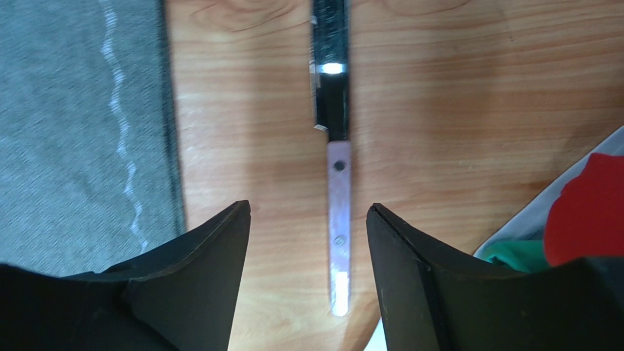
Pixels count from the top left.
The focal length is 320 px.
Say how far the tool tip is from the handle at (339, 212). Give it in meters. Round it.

0.03 m

